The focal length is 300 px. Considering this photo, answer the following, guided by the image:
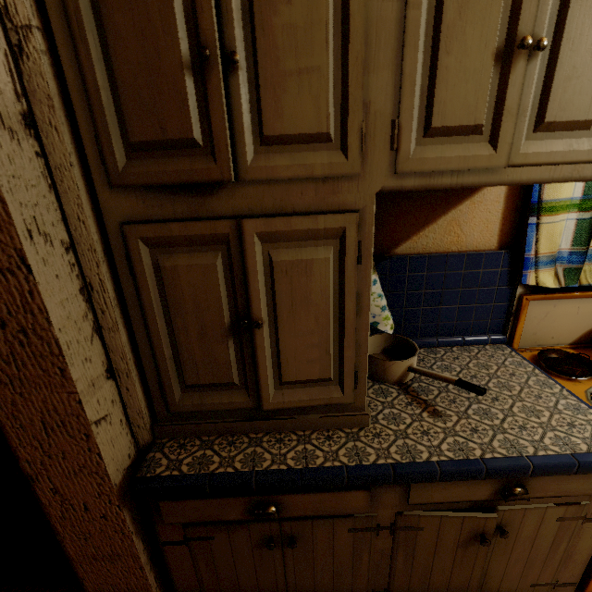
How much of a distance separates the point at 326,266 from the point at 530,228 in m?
0.99

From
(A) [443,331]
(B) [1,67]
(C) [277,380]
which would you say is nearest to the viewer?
(B) [1,67]

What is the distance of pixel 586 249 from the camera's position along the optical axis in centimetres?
123

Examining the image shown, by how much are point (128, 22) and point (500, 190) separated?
52.6 inches

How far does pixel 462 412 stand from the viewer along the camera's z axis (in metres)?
1.02

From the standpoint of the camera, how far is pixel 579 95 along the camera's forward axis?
2.19 ft

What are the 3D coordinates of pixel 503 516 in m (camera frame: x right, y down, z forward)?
(0.65, 0.69, 0.93)

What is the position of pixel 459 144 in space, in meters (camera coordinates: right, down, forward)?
(0.39, -0.36, 0.70)

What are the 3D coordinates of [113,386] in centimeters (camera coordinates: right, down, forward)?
(-52, 26, 84)

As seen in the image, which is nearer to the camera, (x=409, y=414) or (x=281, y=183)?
(x=281, y=183)

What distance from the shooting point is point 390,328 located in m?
1.10

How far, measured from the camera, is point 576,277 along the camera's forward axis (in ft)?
4.18

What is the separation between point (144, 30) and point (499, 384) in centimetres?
150

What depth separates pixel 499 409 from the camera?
3.34 feet

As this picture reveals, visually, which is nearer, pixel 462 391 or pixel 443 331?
pixel 462 391

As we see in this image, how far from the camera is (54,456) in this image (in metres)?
0.78

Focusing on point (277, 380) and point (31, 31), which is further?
point (277, 380)

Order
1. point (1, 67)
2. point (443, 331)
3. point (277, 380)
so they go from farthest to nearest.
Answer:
1. point (443, 331)
2. point (277, 380)
3. point (1, 67)

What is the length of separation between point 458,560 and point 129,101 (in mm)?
1606

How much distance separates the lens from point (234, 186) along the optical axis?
0.72 meters

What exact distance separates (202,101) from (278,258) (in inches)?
15.0

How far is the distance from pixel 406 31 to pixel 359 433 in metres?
1.05

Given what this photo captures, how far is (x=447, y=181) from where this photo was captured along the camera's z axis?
73 cm
